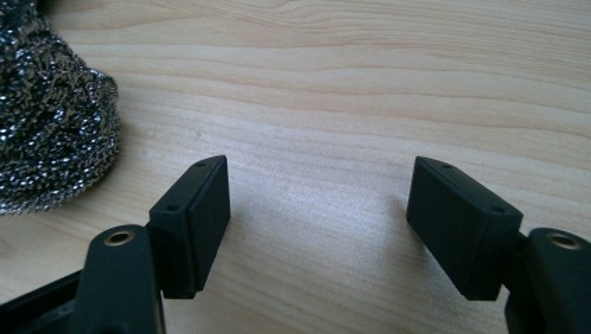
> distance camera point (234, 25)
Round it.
It's about 0.16 m away.
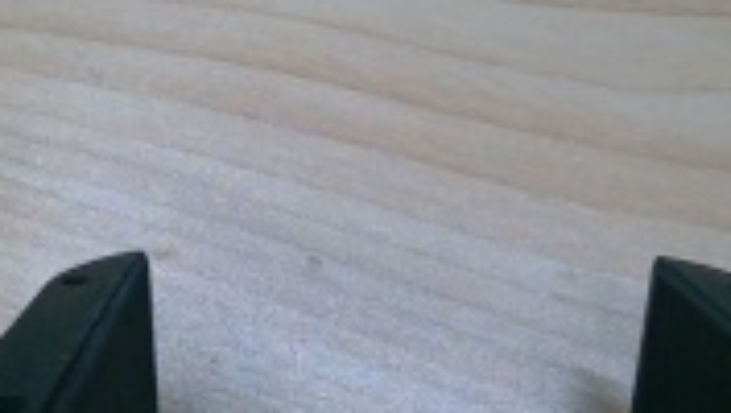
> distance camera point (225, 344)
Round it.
It's about 0.11 m away.
